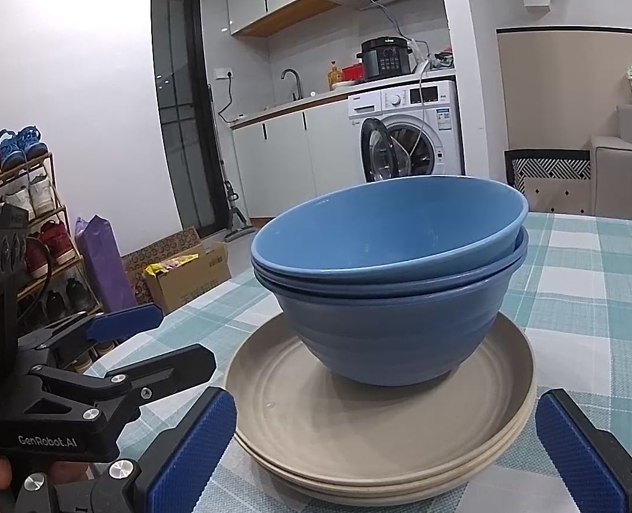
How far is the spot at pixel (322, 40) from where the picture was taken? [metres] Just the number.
2.54
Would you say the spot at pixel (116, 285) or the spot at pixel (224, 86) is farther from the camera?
spot at pixel (224, 86)
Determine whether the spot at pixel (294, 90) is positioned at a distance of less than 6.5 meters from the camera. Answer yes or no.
yes
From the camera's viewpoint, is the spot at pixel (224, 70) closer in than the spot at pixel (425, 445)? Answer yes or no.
no
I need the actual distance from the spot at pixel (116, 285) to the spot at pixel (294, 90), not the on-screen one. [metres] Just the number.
2.22
